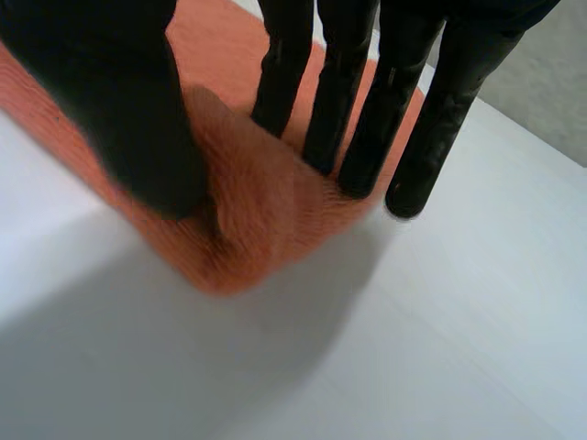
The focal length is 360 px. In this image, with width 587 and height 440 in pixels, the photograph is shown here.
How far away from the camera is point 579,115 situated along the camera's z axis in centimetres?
52.4

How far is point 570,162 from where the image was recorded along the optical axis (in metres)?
0.523

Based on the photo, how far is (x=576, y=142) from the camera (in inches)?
21.19

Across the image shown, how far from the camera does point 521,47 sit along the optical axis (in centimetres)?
52.8

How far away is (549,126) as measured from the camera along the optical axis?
1.796 ft

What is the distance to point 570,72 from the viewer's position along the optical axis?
0.511m

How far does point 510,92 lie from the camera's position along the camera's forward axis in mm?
557

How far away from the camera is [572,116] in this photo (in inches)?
20.80
